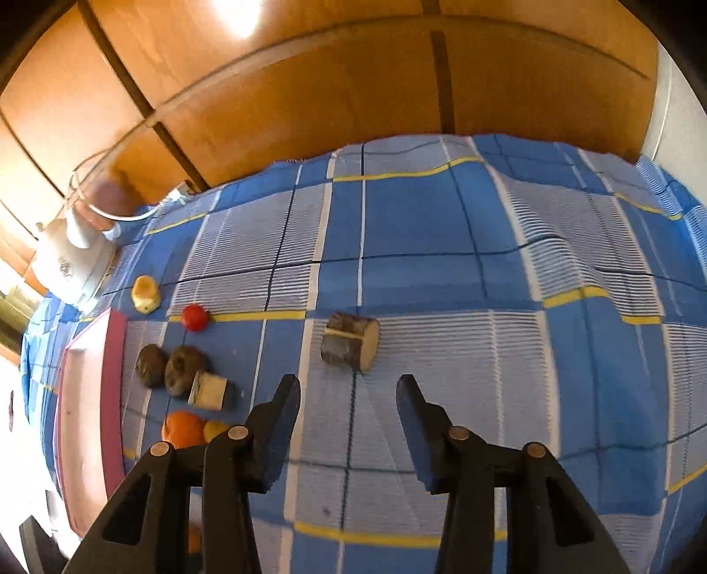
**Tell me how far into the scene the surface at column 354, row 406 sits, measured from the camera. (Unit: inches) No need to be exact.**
7 inches

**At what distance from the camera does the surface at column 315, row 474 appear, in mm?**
150 millimeters

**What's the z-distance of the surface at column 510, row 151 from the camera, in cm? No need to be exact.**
24 centimeters

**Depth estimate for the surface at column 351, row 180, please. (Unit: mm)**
265 millimeters

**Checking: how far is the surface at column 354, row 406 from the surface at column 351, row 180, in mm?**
222 millimeters

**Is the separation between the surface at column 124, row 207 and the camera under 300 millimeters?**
no

